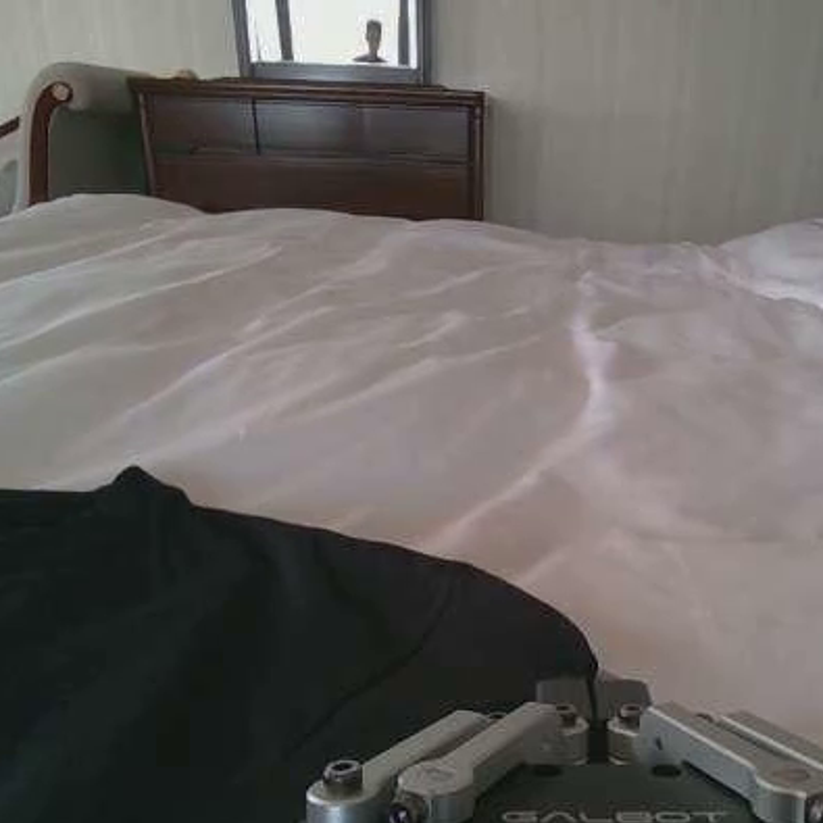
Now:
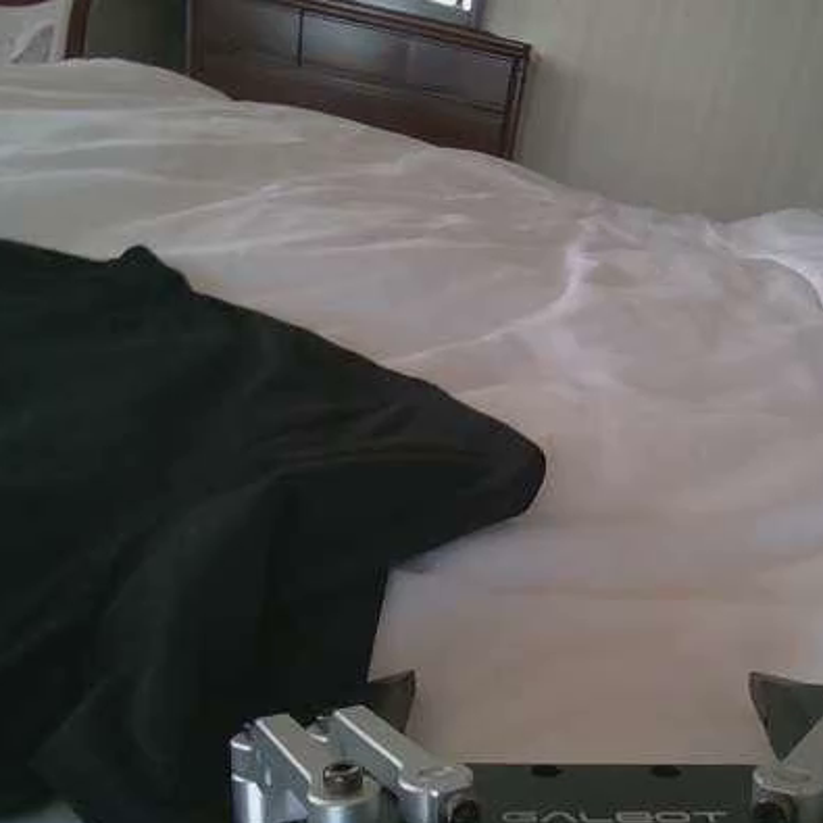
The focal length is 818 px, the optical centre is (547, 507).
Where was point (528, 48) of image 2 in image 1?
[482, 95]
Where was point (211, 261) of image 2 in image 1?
[210, 454]
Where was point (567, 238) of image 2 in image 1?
[569, 311]
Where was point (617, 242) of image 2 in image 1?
[623, 305]
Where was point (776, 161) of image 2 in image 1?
[745, 160]
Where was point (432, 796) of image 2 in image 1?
moved
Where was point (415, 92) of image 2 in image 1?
[377, 159]
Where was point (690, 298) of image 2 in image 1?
[723, 375]
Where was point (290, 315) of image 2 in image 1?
[307, 509]
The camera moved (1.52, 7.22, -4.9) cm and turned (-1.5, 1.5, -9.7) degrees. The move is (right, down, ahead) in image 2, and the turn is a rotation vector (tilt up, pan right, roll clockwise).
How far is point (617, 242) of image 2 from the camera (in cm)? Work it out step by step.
Same point in image 1: (623, 305)
Lens distortion: small
Without the rotation = (623, 305) rotated by (1.5, -1.5, 9.7) degrees = (637, 297)
Disparity in y = 297 - 242 = 55 px
Pixels from centre = 297 - 507 = -210 px
Depth = (focal length * move down - pixels from centre * move ahead) / disparity = (818 * 7.22 - (-210) * (-4.9)) / 55 = (5905.96 - 1029) / 55 = 4876.96 / 55 = 88.7 cm
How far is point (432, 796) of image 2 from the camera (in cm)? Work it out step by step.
Same point in image 1: it moved, so can't triangulate
Depth ~ 11.8 cm
